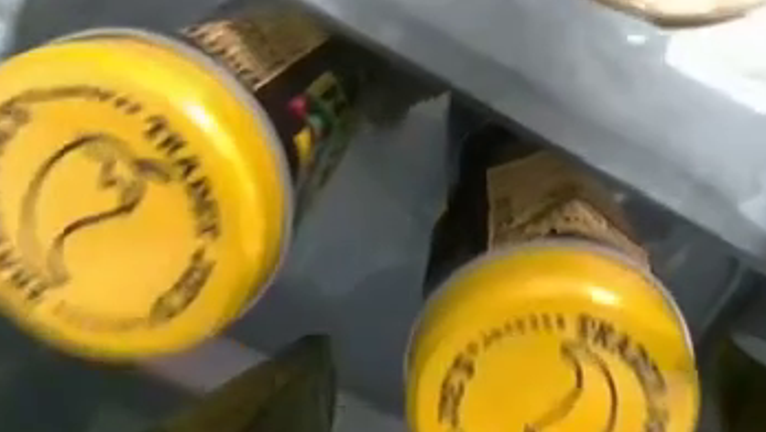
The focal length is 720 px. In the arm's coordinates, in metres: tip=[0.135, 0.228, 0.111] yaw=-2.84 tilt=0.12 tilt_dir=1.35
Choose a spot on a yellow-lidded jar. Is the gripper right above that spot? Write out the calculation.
Yellow-lidded jar: pixel (551, 375)
Going straight down, the gripper lands at: (533, 349)
Gap right in the image: about 0.004 m
Gap up in the image: about -0.005 m
Image right, in the arm's axes = (cos(yaw), sin(yaw)) = (cos(-2.84), sin(-2.84)) = (-0.955, -0.297)
Image up, in the arm's axes = (-sin(yaw), cos(yaw)) = (0.297, -0.955)
Move = gap right * image right + gap up * image up = 0.004 * (-0.955, -0.297) + (-0.005) * (0.297, -0.955) = (-0.005, 0.004) m
Target = tip + move = (0.135, 0.228) + (-0.005, 0.004) = (0.130, 0.232) m
Distance to move = sqrt((-0.005)^2 + 0.004^2) = 0.006 m
Lined up (within 0.02 m)? 0.006 < 0.02, so yes
